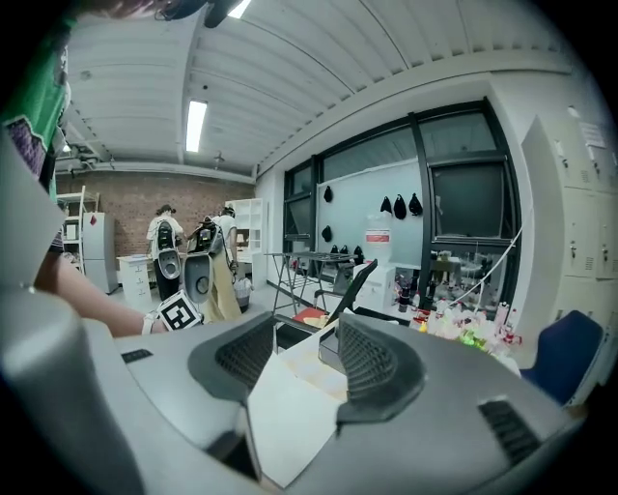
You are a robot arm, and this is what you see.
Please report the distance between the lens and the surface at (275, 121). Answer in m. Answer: 1.932 m
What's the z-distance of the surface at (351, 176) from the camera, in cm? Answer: 201.0 cm
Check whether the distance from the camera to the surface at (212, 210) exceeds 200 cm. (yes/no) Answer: yes
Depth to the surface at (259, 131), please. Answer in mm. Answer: 2145 mm
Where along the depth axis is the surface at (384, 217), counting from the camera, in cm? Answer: 114.2 cm
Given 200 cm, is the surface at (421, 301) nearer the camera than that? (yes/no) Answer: yes
